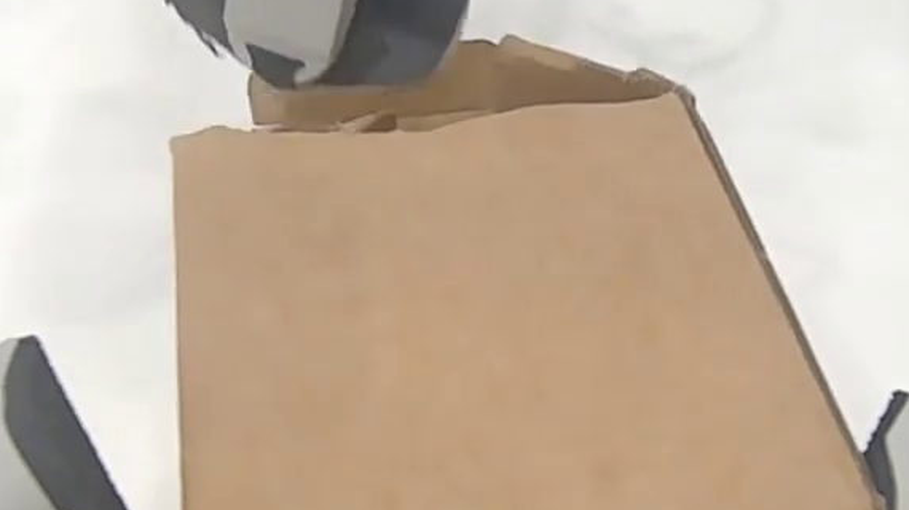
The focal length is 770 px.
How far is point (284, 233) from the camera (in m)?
0.12
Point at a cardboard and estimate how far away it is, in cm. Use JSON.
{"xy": [509, 418], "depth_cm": 10.5}
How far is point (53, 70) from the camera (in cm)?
23.3
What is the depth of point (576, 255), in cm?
11.6
